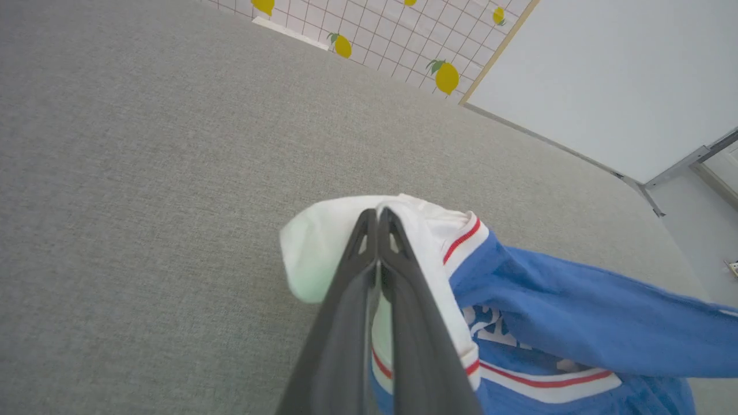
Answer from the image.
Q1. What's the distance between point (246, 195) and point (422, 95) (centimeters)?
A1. around 30.3cm

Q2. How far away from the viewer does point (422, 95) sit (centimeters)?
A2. around 40.9cm

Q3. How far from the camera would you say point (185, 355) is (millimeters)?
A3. around 146mm

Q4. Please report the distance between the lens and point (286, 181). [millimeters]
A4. around 223mm

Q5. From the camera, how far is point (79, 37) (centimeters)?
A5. around 23.7cm

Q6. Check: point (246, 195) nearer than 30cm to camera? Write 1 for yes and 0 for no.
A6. 1

